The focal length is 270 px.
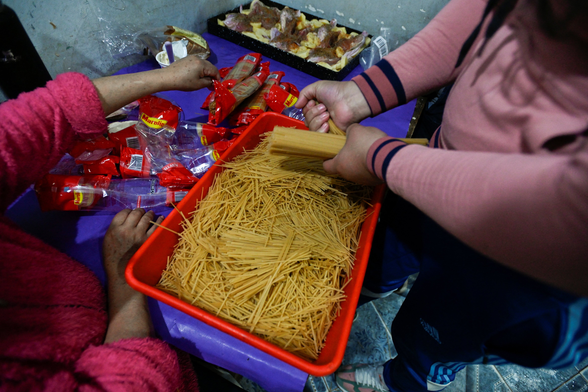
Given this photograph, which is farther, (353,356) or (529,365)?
(353,356)

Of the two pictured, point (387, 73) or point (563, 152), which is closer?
point (563, 152)

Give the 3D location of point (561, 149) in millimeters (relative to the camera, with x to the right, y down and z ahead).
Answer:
(419, -73, 418)

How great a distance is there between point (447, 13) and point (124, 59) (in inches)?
62.6

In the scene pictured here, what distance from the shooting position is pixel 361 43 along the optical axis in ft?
5.78

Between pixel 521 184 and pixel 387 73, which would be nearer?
pixel 521 184

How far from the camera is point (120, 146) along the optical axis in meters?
1.02

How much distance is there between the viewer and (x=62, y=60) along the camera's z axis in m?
1.28

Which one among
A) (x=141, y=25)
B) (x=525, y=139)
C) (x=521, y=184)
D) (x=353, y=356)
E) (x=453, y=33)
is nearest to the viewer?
(x=521, y=184)

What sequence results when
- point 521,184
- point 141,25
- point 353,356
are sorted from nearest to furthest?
point 521,184 < point 353,356 < point 141,25

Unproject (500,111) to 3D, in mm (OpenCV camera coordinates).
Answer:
(382, -156, 494)

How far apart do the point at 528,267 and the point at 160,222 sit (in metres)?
0.88

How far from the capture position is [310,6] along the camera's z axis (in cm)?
206

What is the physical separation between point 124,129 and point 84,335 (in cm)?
74

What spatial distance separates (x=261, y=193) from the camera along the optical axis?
84cm

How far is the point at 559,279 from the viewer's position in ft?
1.20

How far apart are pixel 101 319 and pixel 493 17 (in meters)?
1.12

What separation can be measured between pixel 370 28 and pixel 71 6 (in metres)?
1.78

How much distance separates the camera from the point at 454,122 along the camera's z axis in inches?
23.7

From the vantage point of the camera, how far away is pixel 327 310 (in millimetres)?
643

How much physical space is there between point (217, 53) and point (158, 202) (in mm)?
1219

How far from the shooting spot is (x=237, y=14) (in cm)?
186

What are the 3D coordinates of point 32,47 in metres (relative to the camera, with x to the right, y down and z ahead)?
(-0.94, -0.54, 0.98)
